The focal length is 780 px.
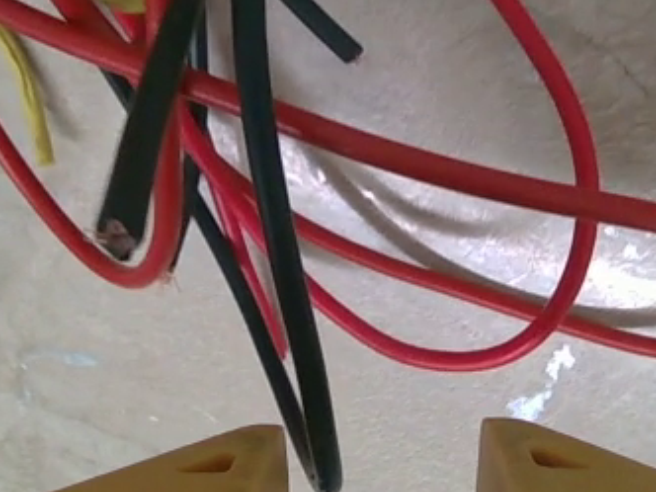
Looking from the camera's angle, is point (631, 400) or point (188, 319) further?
point (188, 319)

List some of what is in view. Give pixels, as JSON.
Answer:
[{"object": "cables", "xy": [206, 103]}]

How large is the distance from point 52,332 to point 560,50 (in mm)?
122

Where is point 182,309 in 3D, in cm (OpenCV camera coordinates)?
(-2.8, 1.2, 15.8)

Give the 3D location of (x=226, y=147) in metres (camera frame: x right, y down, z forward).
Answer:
(-0.017, -0.017, 0.135)

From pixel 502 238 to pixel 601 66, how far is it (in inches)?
1.28

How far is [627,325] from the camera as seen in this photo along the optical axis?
127 mm

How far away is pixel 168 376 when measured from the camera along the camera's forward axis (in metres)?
0.17

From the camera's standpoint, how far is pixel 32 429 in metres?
0.19

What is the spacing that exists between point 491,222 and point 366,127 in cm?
2.6

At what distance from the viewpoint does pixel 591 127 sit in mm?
114

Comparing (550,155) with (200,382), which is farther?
(200,382)

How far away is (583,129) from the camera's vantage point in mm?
112

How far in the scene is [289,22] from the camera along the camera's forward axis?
0.12 metres

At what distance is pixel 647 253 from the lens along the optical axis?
12.0 cm

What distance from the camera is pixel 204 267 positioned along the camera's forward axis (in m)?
0.15

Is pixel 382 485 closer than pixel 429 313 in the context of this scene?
No

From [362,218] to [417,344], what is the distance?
0.03 meters
